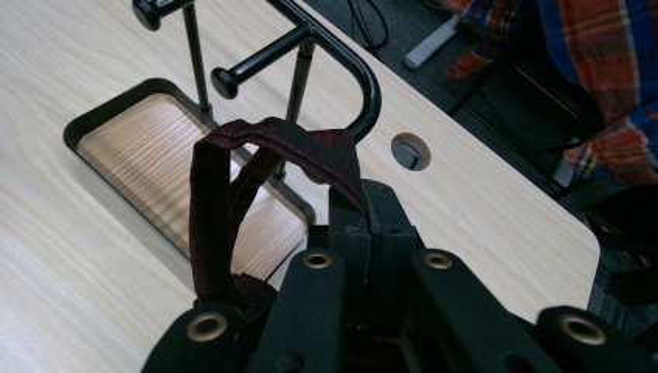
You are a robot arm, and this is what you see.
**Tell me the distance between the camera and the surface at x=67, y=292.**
It's roughly 242 mm from the lens.

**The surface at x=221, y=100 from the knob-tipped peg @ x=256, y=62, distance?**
Around 228 mm, point to point.

